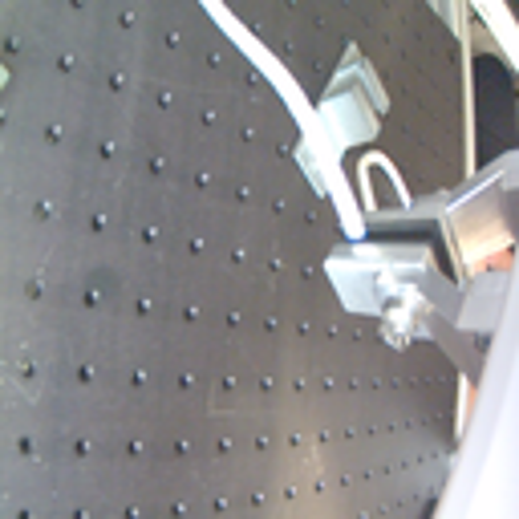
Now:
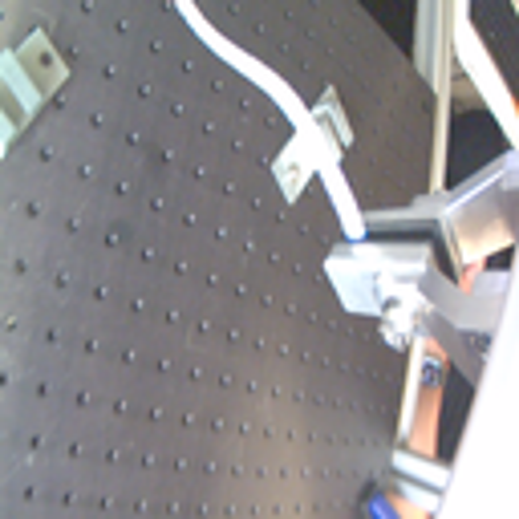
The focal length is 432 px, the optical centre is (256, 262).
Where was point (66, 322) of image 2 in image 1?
[44, 423]
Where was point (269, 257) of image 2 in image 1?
[302, 272]
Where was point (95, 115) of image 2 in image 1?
[51, 128]
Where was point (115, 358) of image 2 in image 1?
[117, 455]
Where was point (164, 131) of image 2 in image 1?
[150, 132]
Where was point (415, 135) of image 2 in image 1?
[445, 91]
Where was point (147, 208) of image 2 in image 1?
[138, 242]
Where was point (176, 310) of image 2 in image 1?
[191, 370]
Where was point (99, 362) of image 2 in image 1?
[96, 466]
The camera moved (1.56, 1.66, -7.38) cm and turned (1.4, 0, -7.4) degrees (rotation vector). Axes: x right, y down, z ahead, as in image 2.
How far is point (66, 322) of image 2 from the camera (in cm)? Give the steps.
In image 1: (44, 423)
Lens distortion: too large to triangulate
Depth by eye ≈ 23.4 cm
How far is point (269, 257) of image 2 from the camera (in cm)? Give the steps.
In image 1: (302, 272)
Lens distortion: small
Corrected for the turn = (302, 272) rotated by (-1.4, 0, 7.4) degrees = (300, 288)
Parallax in x = 300 - 269 = 31 px
Pixels from centre = 300 - 256 = 44 px
Depth = (focal length * move right - pixels from centre * move ahead) / parallax = (432 * 1.56 - 44 * (-7.38)) / 31 = (673.92 - (-324.72)) / 31 = 998.64 / 31 = 32.2 cm
